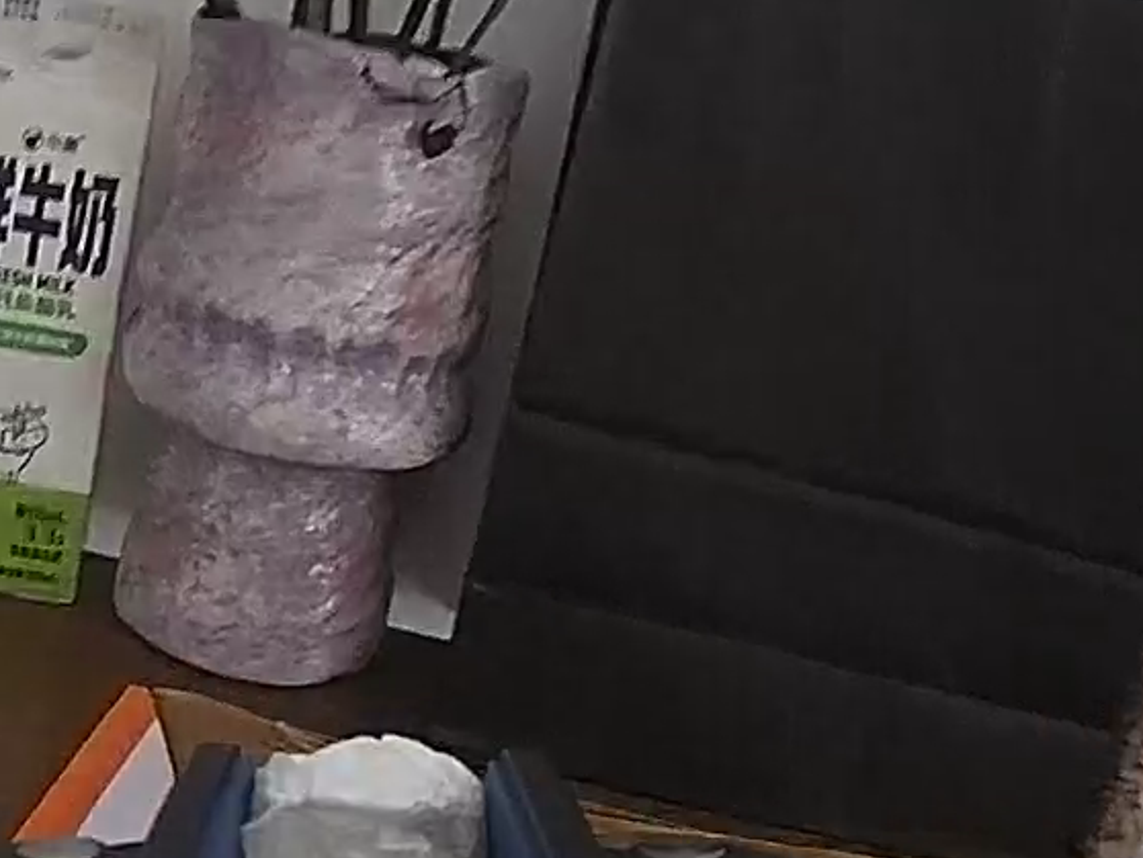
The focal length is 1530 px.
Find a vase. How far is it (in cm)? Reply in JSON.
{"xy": [312, 271], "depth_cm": 51.6}
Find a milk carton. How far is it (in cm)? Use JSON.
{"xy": [52, 142], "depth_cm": 55.0}
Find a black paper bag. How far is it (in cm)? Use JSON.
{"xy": [904, 244], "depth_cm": 50.1}
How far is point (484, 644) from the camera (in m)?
0.54
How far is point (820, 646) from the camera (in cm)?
53.0
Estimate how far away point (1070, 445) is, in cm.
49.6
